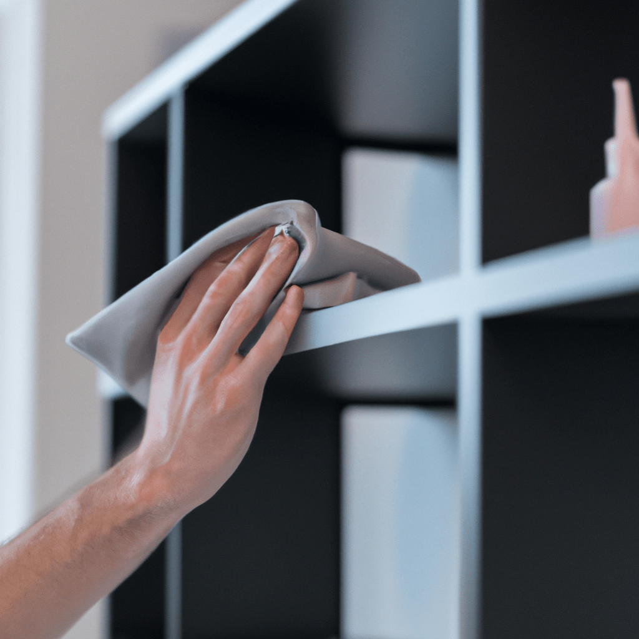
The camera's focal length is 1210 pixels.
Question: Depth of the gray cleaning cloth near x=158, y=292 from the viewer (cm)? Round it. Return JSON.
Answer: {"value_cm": 78}

